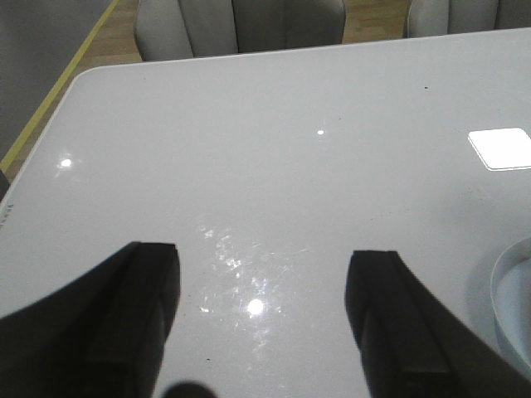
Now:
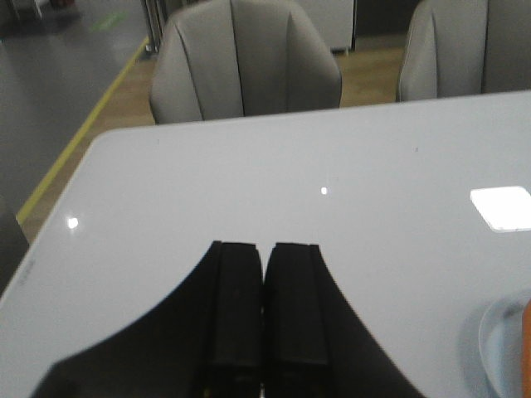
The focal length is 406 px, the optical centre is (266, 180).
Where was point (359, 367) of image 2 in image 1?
on the gripper
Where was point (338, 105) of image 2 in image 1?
[341, 41]
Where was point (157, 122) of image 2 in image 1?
[143, 58]
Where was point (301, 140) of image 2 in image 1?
[300, 77]
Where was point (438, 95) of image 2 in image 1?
[449, 30]
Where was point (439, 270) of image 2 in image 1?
[447, 215]
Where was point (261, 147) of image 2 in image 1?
[257, 84]
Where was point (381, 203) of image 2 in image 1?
[386, 144]
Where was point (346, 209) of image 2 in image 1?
[348, 151]
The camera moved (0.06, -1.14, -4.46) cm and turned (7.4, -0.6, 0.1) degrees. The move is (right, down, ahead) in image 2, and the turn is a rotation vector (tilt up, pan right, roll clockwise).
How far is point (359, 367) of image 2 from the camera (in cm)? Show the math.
In image 1: it moves with the camera, so can't triangulate
Depth ≈ 7.0 cm
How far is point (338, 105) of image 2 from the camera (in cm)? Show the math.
In image 1: (341, 41)
Lens distortion: small
Without the rotation = (341, 41) rotated by (-7.4, 0.6, -0.1) degrees = (343, 97)
Shift in y = 97 − 105 = -8 px, too small to triangulate
Depth ≈ 104.7 cm
